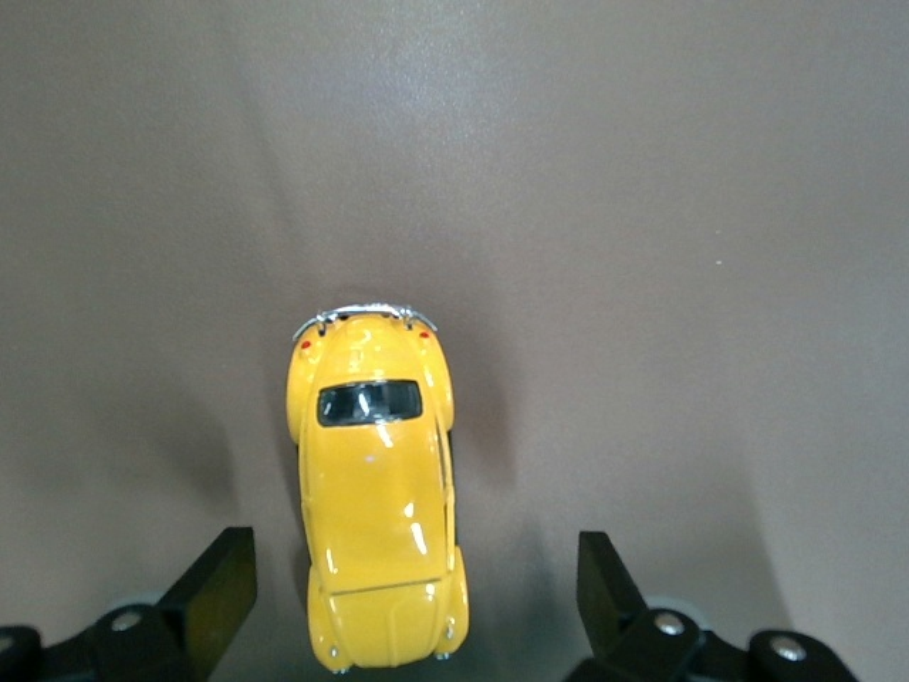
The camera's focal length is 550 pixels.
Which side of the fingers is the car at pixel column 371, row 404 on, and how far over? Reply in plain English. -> Roughly 12 mm to the left.
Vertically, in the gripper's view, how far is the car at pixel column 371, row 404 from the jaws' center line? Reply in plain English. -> The car at pixel column 371, row 404 is 46 mm up.
